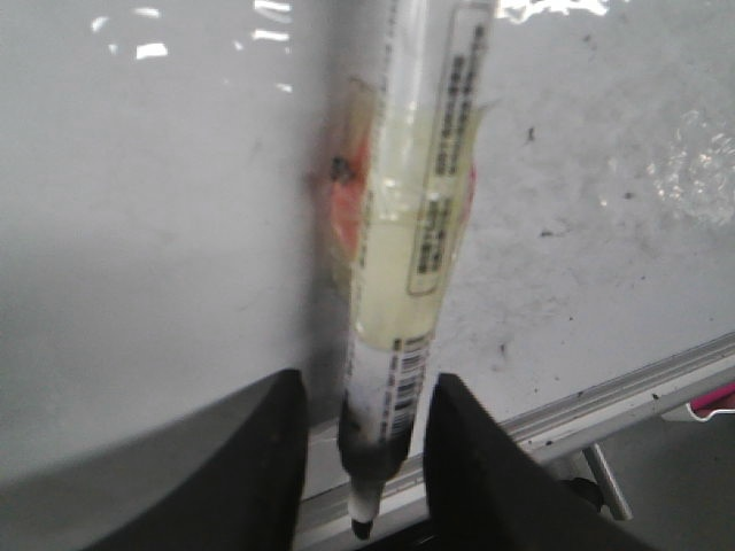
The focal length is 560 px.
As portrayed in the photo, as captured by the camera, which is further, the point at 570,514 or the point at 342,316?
the point at 342,316

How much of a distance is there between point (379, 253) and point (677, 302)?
129 mm

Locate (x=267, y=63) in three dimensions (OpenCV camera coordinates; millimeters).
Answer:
(-17, -31, 94)

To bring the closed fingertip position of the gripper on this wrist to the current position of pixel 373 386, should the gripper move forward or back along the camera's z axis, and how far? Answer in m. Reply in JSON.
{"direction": "back", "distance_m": 0.020}

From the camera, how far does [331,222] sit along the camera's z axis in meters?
0.112

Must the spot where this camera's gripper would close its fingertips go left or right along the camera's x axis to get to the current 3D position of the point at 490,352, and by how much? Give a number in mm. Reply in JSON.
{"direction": "right", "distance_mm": 33}

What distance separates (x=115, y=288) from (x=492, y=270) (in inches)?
3.27

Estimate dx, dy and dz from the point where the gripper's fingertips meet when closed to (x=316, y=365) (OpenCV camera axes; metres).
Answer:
(-0.011, -0.008, 0.010)

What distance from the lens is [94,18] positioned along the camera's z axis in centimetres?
8.2

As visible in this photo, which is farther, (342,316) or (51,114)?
(342,316)

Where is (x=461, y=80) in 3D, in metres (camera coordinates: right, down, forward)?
(0.013, -0.023, 0.077)

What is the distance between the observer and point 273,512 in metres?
0.078

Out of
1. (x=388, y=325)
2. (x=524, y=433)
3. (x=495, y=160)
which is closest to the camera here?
(x=388, y=325)

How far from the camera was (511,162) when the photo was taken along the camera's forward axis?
0.125 metres

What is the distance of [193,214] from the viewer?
10.0cm

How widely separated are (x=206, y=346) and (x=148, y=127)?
44 millimetres

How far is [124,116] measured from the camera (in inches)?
3.49

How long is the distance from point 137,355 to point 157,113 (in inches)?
1.80

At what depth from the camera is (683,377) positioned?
0.191 metres

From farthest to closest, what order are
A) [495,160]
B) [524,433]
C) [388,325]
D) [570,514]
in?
[524,433]
[495,160]
[388,325]
[570,514]

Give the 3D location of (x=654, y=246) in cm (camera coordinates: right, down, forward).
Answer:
(8.0, -0.2, 16.0)

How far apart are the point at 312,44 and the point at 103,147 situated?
0.038m

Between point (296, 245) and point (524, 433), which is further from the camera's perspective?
point (524, 433)

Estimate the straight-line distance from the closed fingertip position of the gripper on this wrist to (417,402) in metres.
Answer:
0.017

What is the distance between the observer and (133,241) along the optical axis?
9.7 cm

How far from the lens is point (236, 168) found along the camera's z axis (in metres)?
0.099

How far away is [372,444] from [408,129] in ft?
0.186
